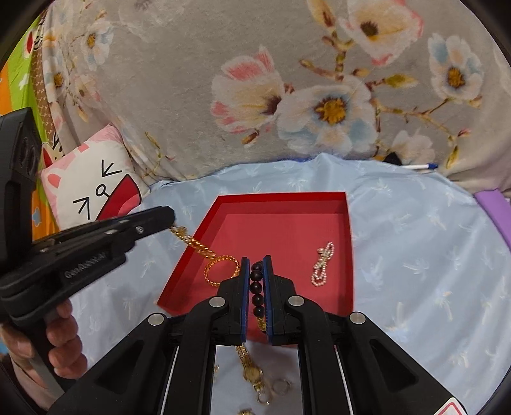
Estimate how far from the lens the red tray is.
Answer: 341mm
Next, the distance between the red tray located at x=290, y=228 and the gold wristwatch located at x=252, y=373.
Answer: 240mm
